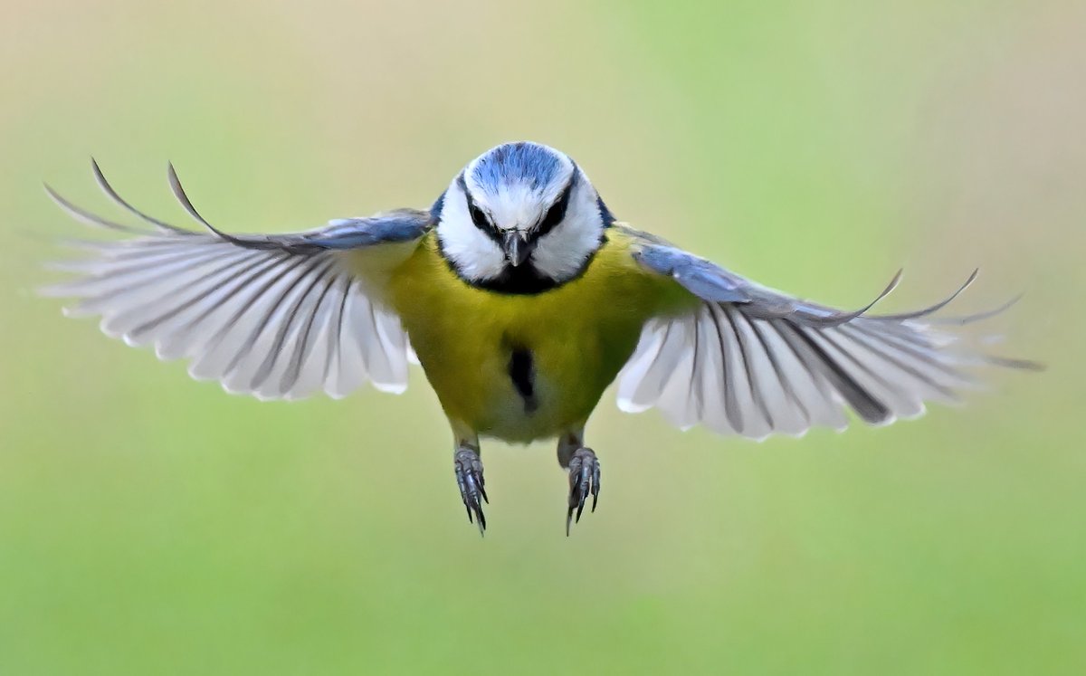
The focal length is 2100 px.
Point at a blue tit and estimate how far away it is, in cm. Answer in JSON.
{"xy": [510, 318], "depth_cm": 34.8}
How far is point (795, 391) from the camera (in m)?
0.394
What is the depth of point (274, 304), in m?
0.388
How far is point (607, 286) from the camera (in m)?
0.354
